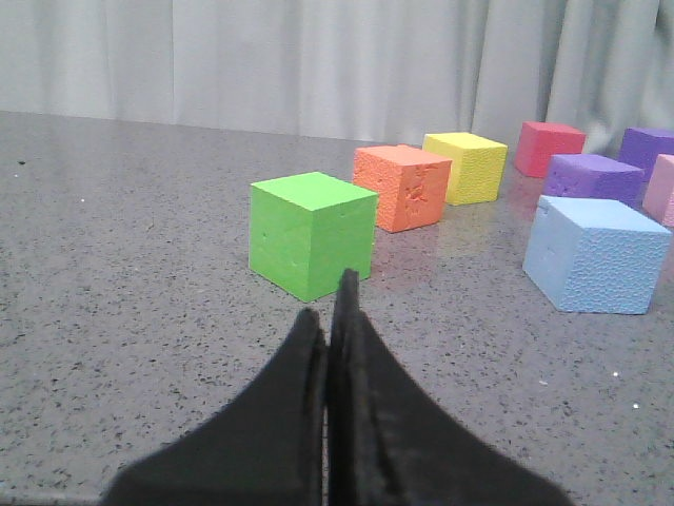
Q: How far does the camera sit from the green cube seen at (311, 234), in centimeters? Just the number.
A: 30.4
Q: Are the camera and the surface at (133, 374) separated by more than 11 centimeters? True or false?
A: true
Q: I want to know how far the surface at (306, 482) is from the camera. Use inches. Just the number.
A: 2.4
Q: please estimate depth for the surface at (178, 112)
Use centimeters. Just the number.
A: 76.5
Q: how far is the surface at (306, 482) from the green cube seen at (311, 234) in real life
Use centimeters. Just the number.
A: 24.5
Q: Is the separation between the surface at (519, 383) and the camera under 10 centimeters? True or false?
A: false
